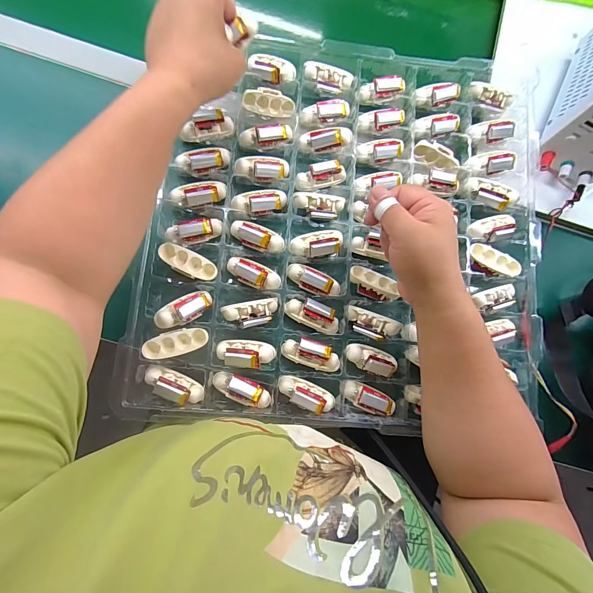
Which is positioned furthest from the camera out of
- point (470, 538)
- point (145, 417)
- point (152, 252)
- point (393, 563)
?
point (152, 252)

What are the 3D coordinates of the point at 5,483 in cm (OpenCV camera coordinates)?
(-12.8, 8.3, 13.5)

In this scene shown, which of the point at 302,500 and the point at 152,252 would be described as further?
the point at 152,252

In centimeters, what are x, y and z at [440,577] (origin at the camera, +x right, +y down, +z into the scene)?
(8.7, 17.2, 19.1)

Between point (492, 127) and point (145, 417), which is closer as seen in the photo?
point (145, 417)

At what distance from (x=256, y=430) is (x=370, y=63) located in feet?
1.477

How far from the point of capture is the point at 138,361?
32.1 centimetres

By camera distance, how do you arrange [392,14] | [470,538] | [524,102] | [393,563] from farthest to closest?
[392,14]
[524,102]
[470,538]
[393,563]

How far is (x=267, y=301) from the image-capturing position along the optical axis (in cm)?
35.8

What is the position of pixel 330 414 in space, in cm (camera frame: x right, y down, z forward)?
(3.5, 12.8, 34.4)

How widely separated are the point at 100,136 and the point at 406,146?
0.336m

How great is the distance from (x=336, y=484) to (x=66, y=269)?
25.5 centimetres

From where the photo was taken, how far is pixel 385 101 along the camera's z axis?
0.430 m

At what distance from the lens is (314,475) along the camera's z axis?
251 millimetres

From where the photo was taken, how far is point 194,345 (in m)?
0.338

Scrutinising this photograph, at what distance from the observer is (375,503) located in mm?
230

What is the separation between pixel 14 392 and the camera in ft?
0.521

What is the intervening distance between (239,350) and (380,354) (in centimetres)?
15.6

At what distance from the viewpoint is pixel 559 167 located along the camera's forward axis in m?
0.432

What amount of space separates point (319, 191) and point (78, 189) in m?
0.247

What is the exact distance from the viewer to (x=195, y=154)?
376mm

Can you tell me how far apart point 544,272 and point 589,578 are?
1.149ft

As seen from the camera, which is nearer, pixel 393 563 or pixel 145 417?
pixel 393 563
